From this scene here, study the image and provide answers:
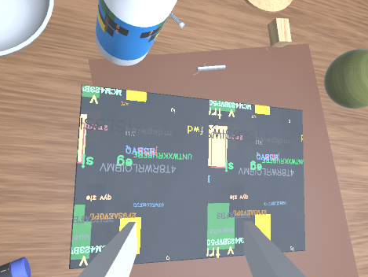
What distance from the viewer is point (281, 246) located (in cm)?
28.2

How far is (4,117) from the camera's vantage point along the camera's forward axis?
0.240 metres

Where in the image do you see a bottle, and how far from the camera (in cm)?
(131,19), 19.2 cm

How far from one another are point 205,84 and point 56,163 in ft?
0.534

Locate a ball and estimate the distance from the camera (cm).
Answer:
(356, 78), 30.2 cm

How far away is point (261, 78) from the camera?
1.075ft

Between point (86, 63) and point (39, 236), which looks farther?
point (86, 63)

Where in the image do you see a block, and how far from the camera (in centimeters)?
(279,32), 32.2 centimeters

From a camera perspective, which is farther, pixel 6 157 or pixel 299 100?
pixel 299 100

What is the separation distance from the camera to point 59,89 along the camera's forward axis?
10.07 inches

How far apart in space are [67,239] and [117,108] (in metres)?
0.118

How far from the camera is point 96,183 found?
0.759 feet

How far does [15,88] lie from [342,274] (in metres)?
0.394

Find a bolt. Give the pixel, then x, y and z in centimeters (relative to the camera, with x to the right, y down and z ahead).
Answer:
(177, 21), at (-0.7, -12.0, 29.6)

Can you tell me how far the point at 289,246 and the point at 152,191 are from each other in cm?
14.9

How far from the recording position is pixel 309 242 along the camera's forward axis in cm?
32.7

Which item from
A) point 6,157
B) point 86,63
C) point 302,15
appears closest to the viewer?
point 6,157

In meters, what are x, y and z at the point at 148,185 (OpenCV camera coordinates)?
(-0.030, 0.040, 0.245)

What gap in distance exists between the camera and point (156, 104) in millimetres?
254

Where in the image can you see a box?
[184, 176]

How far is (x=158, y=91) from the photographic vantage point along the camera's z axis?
28.5 centimetres

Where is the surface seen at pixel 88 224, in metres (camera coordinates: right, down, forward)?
(-0.075, 0.066, 0.226)
